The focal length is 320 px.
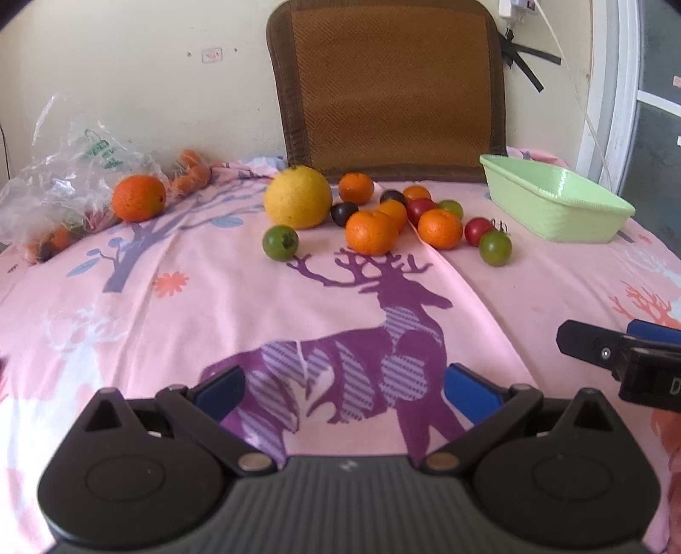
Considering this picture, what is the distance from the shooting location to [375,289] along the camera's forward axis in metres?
0.22

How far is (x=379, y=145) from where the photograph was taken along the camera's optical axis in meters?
0.47

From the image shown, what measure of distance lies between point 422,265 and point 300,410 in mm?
146

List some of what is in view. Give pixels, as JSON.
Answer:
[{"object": "crinkly plastic bag", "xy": [64, 171]}]

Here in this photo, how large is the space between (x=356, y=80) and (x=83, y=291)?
0.46 metres

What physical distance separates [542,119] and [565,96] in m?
0.09

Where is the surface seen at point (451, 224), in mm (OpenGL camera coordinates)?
(84, 56, -245)

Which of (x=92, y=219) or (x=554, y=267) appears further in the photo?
(x=92, y=219)

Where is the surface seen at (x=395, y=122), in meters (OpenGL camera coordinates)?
(0.076, 0.274, -0.452)

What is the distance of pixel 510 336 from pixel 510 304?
0.03 meters

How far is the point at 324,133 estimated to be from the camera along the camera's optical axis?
45.6 centimetres

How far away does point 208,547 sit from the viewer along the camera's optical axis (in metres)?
0.03

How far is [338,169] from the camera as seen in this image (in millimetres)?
440

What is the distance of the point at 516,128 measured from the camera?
0.49 metres

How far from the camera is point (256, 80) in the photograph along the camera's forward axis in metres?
0.40

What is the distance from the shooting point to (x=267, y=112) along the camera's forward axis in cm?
43.5

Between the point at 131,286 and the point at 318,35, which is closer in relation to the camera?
the point at 131,286

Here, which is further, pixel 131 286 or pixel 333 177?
pixel 333 177
